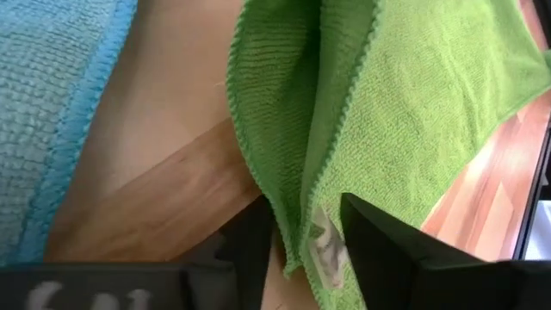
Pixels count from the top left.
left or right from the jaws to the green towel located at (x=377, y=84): Right.
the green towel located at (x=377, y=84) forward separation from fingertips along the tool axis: 6.8 centimeters.
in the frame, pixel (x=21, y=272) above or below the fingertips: Below.
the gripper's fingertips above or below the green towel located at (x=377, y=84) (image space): Below.
